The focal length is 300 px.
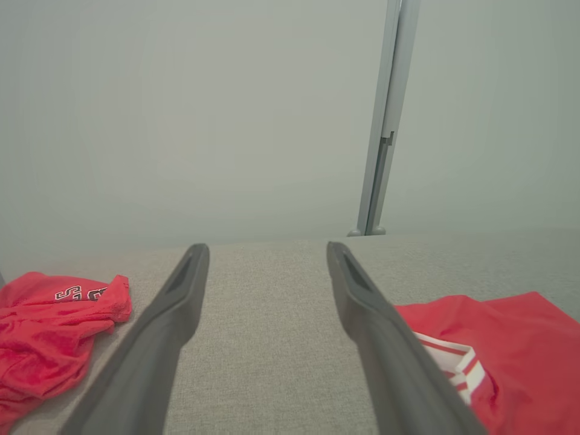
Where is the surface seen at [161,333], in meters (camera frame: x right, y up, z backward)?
(-0.030, -0.027, -0.066)

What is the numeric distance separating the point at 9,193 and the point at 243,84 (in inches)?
22.58

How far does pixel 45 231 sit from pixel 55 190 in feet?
0.38

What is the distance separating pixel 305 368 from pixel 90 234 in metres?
0.66

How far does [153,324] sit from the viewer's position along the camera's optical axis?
0.07 metres

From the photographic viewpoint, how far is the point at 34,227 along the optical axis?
2.138 feet

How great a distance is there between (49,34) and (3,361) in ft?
1.98

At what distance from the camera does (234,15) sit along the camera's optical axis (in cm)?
58.4

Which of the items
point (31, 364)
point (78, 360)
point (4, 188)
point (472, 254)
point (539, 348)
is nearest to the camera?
point (31, 364)

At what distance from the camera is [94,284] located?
311 millimetres

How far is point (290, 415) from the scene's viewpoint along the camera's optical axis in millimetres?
220

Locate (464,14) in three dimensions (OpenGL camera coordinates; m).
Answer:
(0.381, 0.443, -0.667)

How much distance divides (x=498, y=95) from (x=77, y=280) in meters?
0.94

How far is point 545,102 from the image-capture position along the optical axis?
0.78m

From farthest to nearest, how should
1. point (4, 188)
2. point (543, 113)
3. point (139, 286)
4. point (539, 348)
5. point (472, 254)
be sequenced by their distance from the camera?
point (543, 113)
point (4, 188)
point (472, 254)
point (139, 286)
point (539, 348)

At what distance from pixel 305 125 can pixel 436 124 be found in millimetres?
334

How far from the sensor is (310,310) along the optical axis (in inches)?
12.88

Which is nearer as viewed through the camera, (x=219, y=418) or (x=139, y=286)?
(x=219, y=418)

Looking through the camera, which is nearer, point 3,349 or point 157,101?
point 3,349

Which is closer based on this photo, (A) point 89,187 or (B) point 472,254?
(B) point 472,254

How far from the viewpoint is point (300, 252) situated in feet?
1.51

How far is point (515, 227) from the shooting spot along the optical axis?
926mm

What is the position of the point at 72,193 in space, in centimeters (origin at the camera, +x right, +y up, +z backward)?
(-49.4, 5.5, -64.2)
